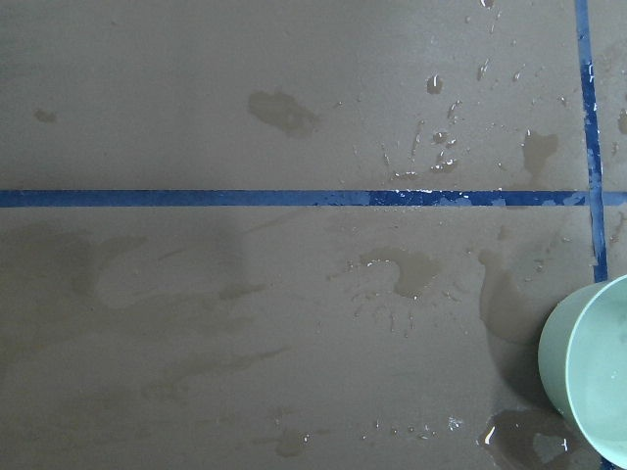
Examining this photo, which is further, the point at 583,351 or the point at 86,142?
the point at 583,351

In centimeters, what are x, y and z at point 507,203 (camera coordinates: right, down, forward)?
(13.1, -2.3, 30.8)

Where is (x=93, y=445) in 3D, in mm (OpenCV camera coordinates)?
(-128, 121, 265)

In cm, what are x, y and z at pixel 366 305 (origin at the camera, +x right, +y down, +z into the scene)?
(3.4, 4.3, 29.1)

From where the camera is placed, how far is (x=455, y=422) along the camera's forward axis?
0.964ft

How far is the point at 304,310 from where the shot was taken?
0.937 ft

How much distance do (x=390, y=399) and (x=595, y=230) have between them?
7.25 inches

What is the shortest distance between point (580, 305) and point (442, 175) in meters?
0.114

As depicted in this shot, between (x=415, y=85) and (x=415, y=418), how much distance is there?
0.218m

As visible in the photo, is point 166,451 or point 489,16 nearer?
point 166,451

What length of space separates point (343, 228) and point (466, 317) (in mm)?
101

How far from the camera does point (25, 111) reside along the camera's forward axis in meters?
0.271

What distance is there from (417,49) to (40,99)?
240 millimetres

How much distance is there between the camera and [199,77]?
0.938ft

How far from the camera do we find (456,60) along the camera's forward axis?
310 mm

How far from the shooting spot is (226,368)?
0.909ft

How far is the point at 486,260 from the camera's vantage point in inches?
11.96

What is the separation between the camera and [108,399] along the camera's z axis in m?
0.267

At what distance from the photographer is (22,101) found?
0.889 ft

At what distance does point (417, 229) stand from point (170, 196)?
0.519 ft
